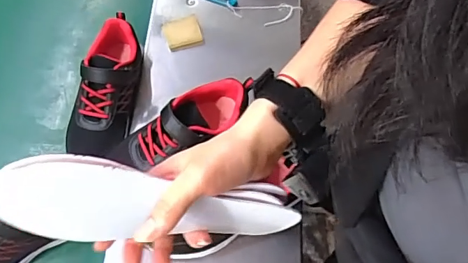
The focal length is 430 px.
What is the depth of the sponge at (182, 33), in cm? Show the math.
Opposite edges: (164, 39), (201, 28)
Real span ≈ 6.0 cm
Span in the image = √((201 − 164)² + (39 − 28)²) = 39 px
Depth = focal length × real span / span in the image = 430 × 6.0 / 39 = 66.2 cm
